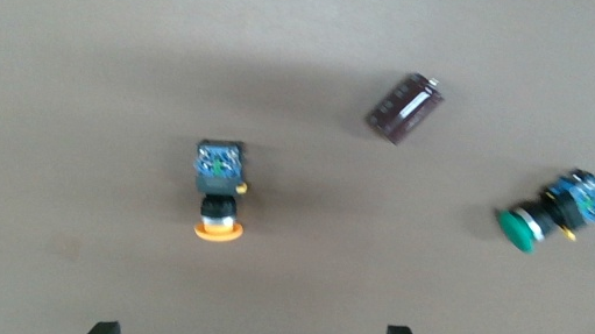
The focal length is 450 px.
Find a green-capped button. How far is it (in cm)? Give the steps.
Position in the image: (553, 213)
Opposite edges: (543, 189), (570, 239)
Apparent size = √((570 − 543)² + (239 − 189)²) = 57 px
Real size ≈ 4.5 cm
Distance = focal length × real size / apparent size = 450 × 4.5 / 57 = 35.5 cm
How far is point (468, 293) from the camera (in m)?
0.408
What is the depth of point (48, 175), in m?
0.387
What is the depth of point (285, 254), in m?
0.402
